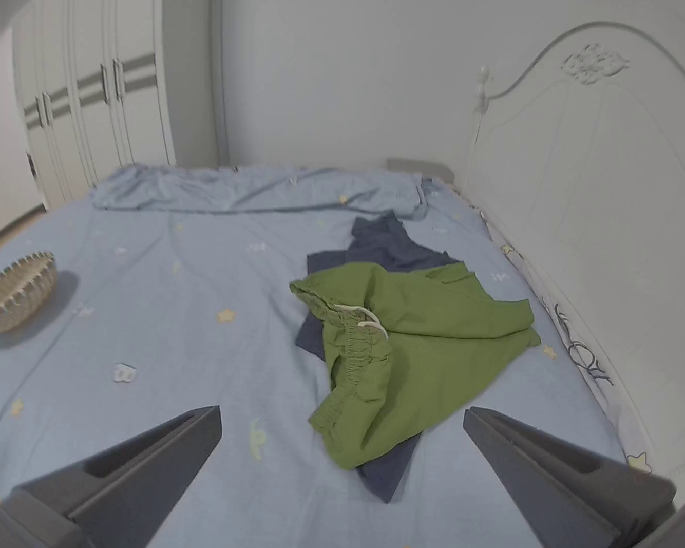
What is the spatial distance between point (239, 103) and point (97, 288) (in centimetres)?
156.9

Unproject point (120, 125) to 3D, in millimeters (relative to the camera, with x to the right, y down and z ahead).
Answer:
(-1276, -870, 1134)

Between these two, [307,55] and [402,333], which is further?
[307,55]

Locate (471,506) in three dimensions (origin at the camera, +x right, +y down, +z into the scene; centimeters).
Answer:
(14.8, 26.1, 22.2)

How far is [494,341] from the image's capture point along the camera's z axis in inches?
16.48

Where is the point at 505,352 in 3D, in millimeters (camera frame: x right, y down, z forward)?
(279, 131, 402)

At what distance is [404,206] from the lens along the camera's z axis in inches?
33.19

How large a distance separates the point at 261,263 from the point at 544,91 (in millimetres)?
879

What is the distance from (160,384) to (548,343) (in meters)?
0.68

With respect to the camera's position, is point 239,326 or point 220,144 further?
point 220,144

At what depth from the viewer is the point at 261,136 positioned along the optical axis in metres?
1.65

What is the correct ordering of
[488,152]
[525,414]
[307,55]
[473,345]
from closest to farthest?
1. [525,414]
2. [473,345]
3. [488,152]
4. [307,55]

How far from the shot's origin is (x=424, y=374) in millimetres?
355

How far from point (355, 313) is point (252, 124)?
5.665 ft

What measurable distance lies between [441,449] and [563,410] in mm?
227

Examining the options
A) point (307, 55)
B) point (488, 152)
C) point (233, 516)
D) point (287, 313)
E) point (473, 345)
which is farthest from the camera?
point (307, 55)

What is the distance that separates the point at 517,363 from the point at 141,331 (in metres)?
0.66

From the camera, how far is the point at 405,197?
2.870 ft

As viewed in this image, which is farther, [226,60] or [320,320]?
[226,60]

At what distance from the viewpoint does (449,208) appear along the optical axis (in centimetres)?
94.1

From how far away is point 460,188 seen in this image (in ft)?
3.84

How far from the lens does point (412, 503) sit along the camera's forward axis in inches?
9.02

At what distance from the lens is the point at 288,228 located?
28.99 inches
